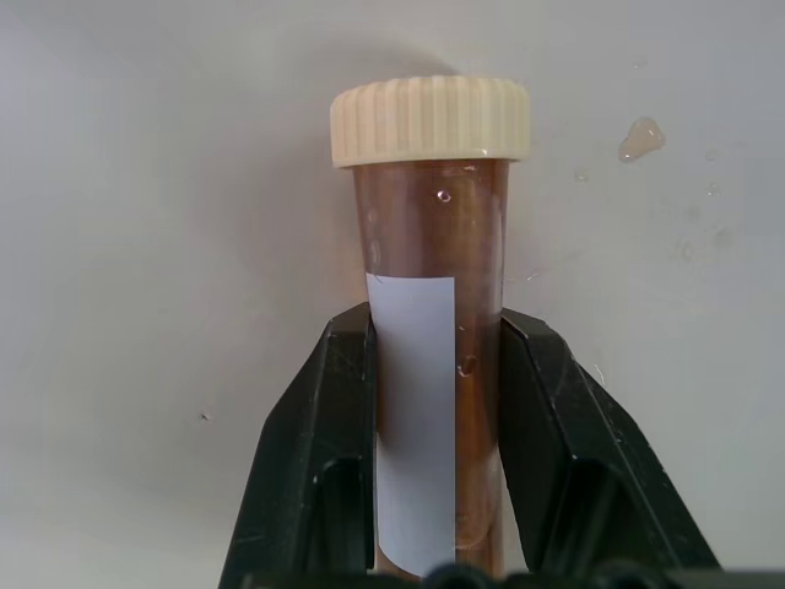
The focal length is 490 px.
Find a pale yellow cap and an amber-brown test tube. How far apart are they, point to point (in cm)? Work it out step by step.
Pale yellow cap: pixel (439, 117), depth ≈ 6.7 cm
Amber-brown test tube: pixel (429, 146), depth ≈ 6.8 cm
Offset in the image plane ≈ 0.4 cm
Depth offset = 6.8 - 6.7 = 0.1 cm
Straight-line distance = √(offset in the image plane² + depth offset²) = √(0.4² + 0.1²) = 0.4 cm
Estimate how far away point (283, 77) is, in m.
0.096
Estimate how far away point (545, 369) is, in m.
0.071
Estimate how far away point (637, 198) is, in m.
0.107
